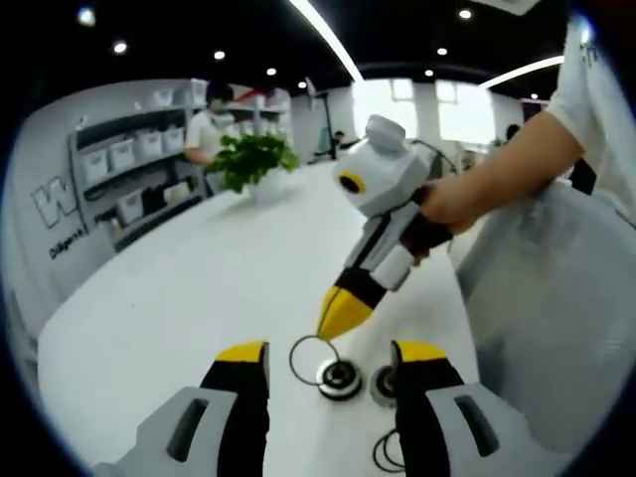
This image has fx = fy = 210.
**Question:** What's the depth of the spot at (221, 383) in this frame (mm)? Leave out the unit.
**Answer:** 64

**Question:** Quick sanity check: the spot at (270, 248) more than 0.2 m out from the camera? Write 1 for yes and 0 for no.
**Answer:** 1

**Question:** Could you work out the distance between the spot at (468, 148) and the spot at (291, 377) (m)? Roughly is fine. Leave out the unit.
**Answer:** 5.22

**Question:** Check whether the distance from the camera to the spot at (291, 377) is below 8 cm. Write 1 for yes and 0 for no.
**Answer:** 0

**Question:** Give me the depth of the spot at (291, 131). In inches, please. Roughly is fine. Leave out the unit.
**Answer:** 168

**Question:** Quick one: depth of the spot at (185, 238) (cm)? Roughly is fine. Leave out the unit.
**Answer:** 60

